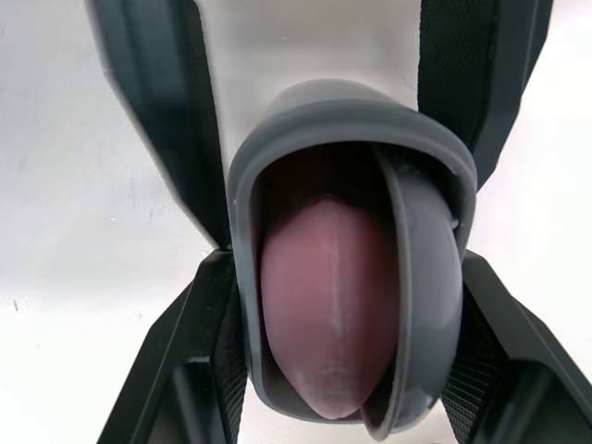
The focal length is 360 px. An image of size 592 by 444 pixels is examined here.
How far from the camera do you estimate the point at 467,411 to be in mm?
63

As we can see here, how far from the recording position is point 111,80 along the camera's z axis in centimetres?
6.1

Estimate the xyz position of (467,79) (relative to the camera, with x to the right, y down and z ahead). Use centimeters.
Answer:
(3.1, -2.7, 6.6)

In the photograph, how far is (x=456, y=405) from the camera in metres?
0.066

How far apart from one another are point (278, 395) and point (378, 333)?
2.6 cm

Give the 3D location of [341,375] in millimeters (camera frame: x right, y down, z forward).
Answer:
(7, 24, 57)

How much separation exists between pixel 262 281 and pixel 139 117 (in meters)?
0.036

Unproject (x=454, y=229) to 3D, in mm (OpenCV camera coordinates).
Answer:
(28, 1, 66)

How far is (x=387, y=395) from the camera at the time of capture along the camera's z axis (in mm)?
62

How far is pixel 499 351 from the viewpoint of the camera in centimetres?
5.6

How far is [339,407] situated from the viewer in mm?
60

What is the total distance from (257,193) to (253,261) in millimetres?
11

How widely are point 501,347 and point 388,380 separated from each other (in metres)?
0.019

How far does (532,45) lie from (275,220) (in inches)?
2.08

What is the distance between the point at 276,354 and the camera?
6.3 centimetres

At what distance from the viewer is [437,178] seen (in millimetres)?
62

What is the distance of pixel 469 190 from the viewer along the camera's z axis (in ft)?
0.200

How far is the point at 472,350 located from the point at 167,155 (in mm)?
63
